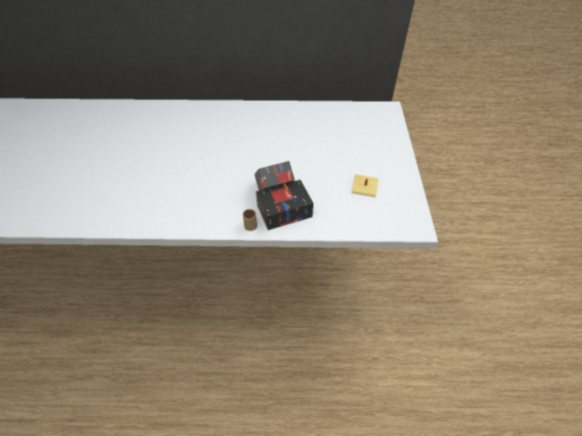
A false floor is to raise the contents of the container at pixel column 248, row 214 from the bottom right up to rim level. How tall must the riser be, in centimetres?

4.1 cm

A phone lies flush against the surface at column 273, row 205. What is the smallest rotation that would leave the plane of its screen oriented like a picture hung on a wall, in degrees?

90 deg

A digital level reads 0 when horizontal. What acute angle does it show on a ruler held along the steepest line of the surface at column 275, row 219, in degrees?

89 deg

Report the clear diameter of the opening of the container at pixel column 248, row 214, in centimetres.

2.9 cm

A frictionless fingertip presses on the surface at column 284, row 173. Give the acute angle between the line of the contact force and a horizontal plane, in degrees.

52 deg

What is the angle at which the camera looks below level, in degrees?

51 deg

